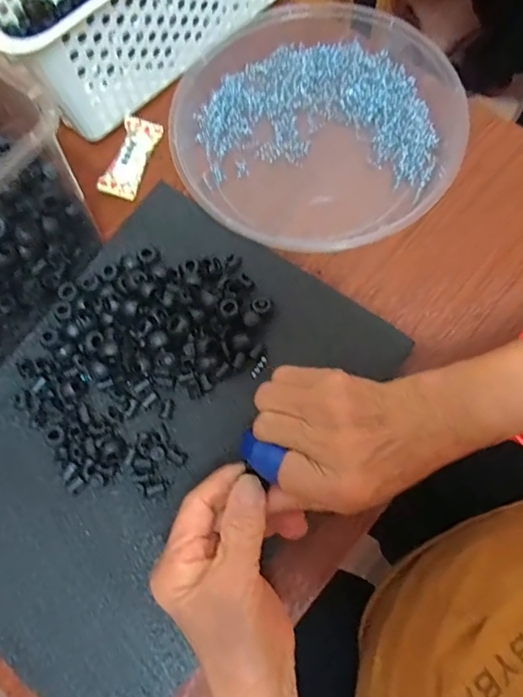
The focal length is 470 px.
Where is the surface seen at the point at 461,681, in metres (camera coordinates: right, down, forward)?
(0.116, 0.193, 0.271)

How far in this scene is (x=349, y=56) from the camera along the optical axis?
1.375 ft

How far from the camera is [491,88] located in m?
1.053

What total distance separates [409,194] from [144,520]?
1.073ft

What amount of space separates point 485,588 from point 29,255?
15.10 inches

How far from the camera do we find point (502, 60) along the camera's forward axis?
99.8 cm

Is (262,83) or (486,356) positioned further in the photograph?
(262,83)

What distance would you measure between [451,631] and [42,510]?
28.5cm

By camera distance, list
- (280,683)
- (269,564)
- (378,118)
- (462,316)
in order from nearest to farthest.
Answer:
(280,683), (269,564), (462,316), (378,118)

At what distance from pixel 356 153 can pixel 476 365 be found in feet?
0.731

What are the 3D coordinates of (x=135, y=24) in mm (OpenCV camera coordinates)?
(-98, -250, 361)

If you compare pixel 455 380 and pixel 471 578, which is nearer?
pixel 455 380

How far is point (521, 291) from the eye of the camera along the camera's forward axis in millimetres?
361

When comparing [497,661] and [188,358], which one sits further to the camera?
[188,358]

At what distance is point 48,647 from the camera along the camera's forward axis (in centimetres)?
29.7

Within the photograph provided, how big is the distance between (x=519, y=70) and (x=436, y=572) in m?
1.074

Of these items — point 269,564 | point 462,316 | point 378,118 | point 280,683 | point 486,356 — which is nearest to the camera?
point 280,683

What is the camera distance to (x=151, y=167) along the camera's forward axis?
41.8 centimetres

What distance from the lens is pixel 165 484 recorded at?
0.327 metres

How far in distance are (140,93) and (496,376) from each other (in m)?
0.382

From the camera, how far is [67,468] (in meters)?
0.329

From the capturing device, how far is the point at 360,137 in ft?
1.319

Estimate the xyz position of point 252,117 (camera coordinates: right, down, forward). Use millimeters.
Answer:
(-8, -206, 416)
